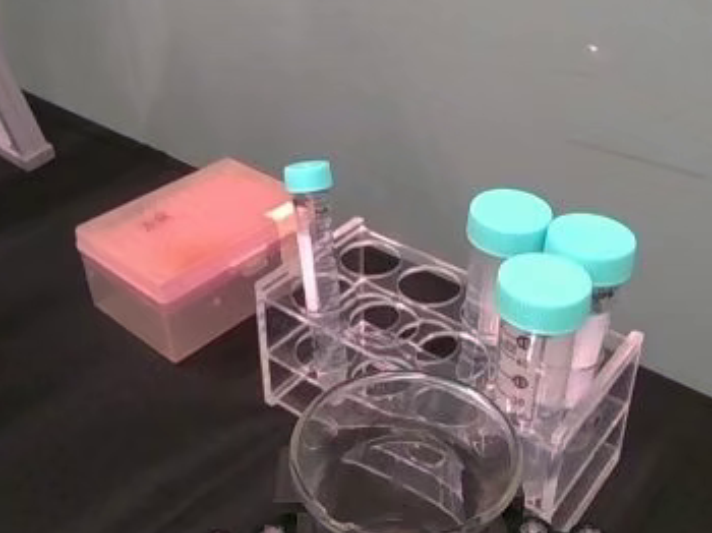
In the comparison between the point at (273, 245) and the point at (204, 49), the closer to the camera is the point at (273, 245).
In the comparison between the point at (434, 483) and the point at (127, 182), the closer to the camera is the point at (434, 483).
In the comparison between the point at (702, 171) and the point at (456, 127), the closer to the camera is the point at (702, 171).
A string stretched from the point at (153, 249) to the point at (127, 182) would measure 7 inches.
